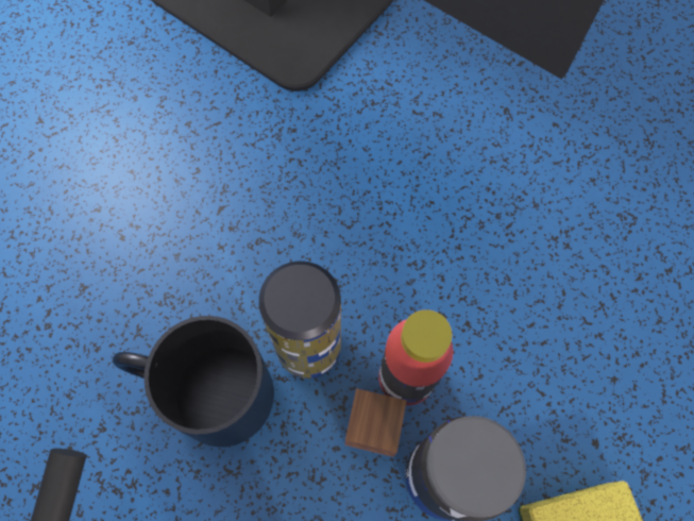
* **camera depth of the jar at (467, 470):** 39.0 centimeters
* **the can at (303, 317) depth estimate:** 42.0 centimeters
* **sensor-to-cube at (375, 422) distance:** 49.3 centimeters
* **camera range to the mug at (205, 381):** 53.5 centimeters
